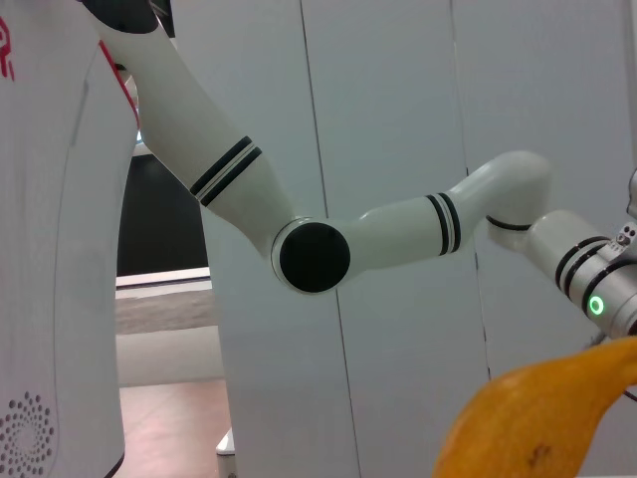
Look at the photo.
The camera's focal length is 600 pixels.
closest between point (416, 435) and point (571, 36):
Point (571, 36).
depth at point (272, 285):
1.7 meters.
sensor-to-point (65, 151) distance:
0.3 meters.
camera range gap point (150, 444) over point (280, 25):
1.0 meters.
